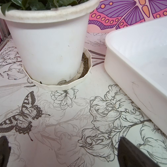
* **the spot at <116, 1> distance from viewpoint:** 35.6 centimetres.
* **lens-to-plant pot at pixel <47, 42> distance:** 14.4 centimetres.
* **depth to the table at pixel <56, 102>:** 20.5 centimetres.
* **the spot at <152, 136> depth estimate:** 19.2 centimetres.
